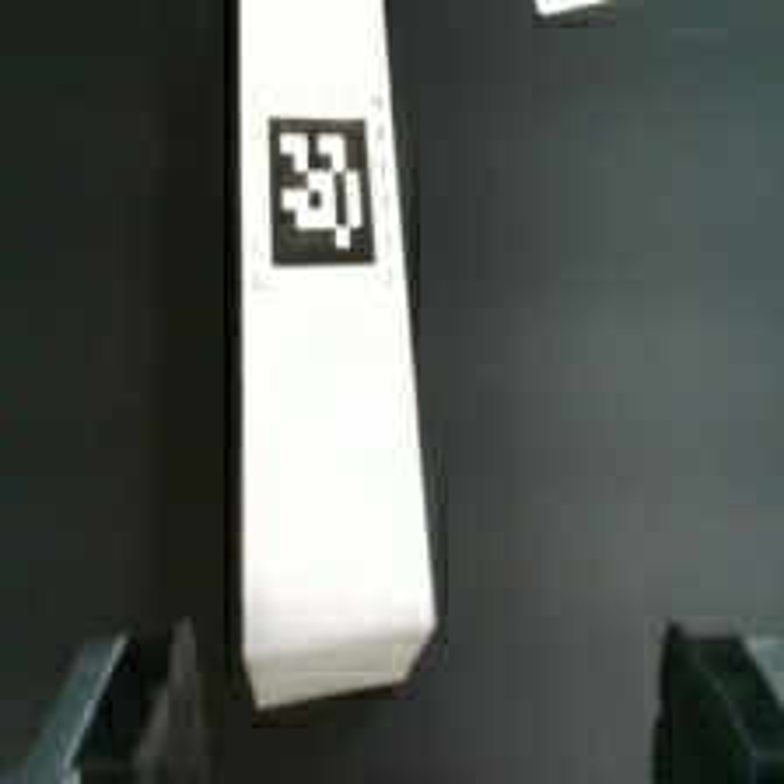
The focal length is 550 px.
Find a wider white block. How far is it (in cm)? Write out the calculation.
Position in the image: (337, 558)
Edges: (242, 354), (406, 346)
Apparent size = √((406 − 242)² + (354 − 346)²) = 164 px
True size ≈ 2.9 cm
Distance from the camera = focal length × true size ÷ apparent size = 550 × 2.9 ÷ 164 = 9.7 cm
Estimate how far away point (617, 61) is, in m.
0.172
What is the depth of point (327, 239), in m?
0.105
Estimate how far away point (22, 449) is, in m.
0.117
